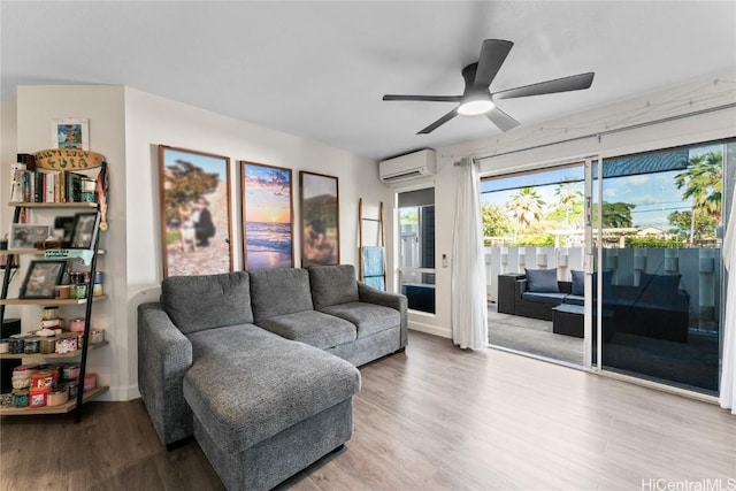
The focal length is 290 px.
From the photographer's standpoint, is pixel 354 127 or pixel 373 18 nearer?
pixel 373 18

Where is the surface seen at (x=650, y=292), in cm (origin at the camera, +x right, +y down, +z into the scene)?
(249, 42, 258)

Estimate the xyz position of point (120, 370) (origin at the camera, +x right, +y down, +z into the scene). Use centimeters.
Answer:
(-196, 99, 231)

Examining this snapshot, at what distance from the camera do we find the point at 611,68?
6.79 ft

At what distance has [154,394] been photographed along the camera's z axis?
181 centimetres

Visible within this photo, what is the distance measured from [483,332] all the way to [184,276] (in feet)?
10.2

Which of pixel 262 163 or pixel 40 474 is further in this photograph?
pixel 262 163

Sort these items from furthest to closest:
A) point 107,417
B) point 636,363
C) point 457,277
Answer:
point 457,277 > point 636,363 > point 107,417

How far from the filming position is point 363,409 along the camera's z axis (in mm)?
2152

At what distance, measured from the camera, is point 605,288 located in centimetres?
276

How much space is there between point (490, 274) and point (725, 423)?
4.52 metres

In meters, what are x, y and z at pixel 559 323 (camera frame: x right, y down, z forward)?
(2.60, 1.06, 3.98)

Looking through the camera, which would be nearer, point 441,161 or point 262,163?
point 262,163

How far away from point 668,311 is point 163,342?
385 cm

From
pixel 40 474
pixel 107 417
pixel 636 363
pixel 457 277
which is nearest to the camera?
pixel 40 474

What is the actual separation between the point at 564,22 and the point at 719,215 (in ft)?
6.59

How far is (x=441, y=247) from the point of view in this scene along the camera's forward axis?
389cm

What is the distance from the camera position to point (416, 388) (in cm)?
248

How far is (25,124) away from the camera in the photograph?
2219mm

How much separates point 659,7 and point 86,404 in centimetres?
447

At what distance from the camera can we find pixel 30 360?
85.5 inches

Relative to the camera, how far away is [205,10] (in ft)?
5.07

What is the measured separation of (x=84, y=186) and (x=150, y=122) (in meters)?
0.70
